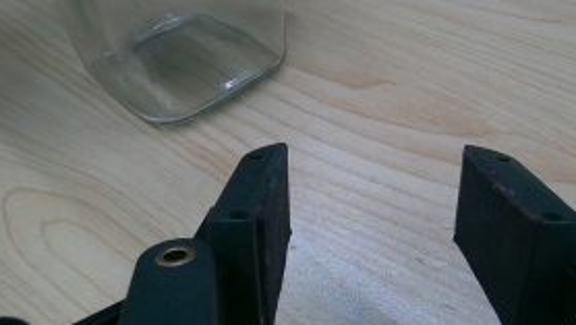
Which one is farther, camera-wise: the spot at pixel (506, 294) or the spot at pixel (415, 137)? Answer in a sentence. The spot at pixel (415, 137) is further.
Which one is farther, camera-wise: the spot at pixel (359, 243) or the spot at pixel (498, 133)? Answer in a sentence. The spot at pixel (498, 133) is further.
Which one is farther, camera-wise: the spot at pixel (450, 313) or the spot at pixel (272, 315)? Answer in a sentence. The spot at pixel (450, 313) is further.
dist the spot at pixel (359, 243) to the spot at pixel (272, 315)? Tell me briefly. 0.065 metres or so.
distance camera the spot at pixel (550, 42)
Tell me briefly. 0.208 metres.
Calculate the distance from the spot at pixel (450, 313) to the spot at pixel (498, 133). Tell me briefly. Straight line: 0.080 metres.
